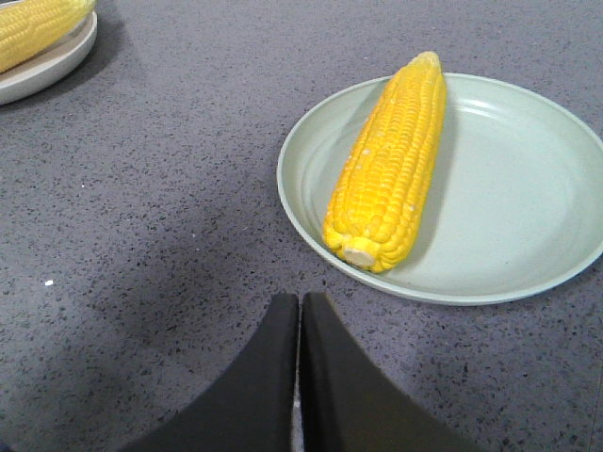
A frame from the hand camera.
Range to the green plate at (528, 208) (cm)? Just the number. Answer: 28.5
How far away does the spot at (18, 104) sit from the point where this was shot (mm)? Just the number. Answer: 393
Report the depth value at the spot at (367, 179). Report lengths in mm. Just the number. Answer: 256
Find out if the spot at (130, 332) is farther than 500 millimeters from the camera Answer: Nope.
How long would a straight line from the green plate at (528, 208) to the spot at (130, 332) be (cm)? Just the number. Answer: 23.9
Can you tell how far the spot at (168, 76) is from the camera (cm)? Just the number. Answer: 40.8
